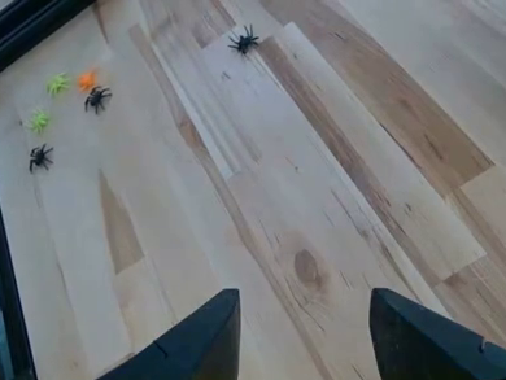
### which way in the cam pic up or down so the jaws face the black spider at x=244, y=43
Going by the hand-eye camera, the hand must shift toward the black spider at x=244, y=43 up.

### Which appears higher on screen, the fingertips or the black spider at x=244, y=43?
In the picture, the black spider at x=244, y=43 appears higher than the fingertips.

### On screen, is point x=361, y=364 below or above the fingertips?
In the 2D image, point x=361, y=364 is below the fingertips.

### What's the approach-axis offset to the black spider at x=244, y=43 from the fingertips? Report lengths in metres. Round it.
Looking down the gripper's axis, the fingertips are behind the black spider at x=244, y=43 by 0.36 meters.

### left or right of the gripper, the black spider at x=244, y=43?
The black spider at x=244, y=43 is positioned to the gripper's left.

